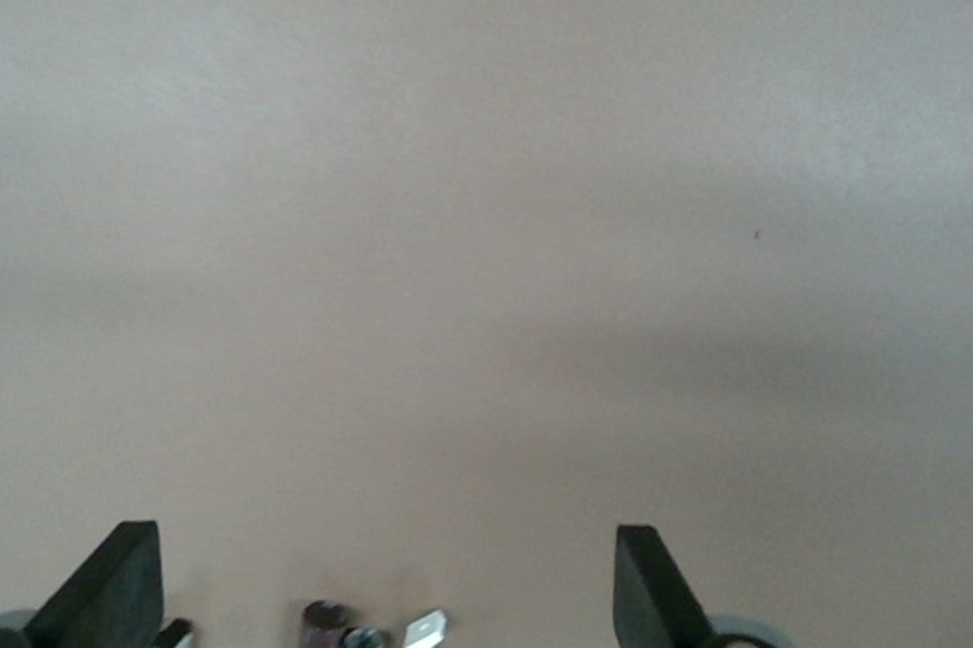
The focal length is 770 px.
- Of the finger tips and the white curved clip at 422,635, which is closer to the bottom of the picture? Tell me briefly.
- The white curved clip at 422,635 is nearer the bottom of the picture than the finger tips.
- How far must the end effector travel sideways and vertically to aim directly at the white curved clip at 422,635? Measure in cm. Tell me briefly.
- I'd say 0.1 centimetres to the right and 18.8 centimetres down.
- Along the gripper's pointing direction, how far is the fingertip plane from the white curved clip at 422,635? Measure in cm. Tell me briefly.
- 29.9 centimetres in the pointing direction.
